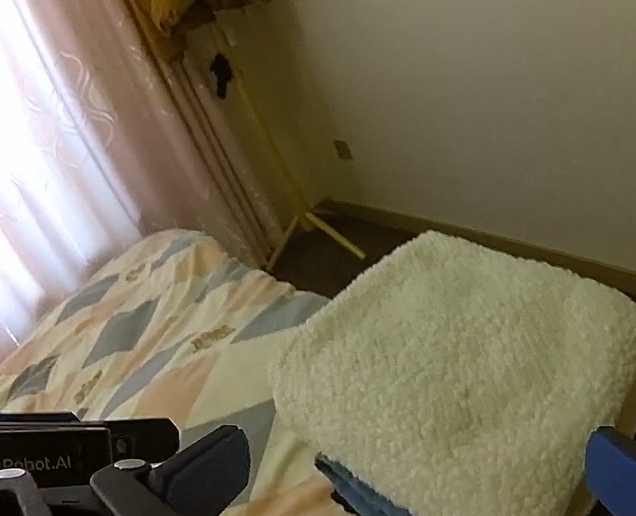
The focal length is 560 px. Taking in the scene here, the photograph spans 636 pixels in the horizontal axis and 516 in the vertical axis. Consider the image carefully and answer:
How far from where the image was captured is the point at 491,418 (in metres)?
0.329

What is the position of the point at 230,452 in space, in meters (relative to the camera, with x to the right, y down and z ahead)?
(-0.021, 0.043, 0.121)

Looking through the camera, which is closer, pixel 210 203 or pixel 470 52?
pixel 470 52

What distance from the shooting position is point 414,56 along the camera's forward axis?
1526 mm

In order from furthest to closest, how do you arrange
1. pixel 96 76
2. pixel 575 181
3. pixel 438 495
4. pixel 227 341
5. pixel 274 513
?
pixel 96 76 → pixel 575 181 → pixel 227 341 → pixel 274 513 → pixel 438 495

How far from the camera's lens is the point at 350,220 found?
92.24 inches

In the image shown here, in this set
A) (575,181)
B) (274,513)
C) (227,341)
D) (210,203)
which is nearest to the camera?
(274,513)

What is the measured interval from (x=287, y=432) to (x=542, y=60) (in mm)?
1045

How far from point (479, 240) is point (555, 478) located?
5.263ft

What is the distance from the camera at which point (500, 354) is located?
1.213 feet

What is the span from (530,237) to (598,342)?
4.503 ft

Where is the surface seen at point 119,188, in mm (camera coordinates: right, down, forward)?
(-715, -253, 1911)

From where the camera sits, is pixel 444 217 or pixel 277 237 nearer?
pixel 444 217

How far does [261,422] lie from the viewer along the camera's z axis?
2.184 feet

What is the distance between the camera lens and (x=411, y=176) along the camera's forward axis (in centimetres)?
191.6

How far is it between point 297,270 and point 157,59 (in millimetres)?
955

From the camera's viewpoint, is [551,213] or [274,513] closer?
[274,513]

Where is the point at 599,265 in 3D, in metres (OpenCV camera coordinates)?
(0.787, 0.010, 1.435)

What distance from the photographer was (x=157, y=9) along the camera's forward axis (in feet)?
5.106

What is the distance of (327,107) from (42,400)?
142.7 cm

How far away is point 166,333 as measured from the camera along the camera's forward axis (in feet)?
3.189

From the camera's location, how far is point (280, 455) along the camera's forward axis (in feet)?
2.077

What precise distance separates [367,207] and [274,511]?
1.742 metres
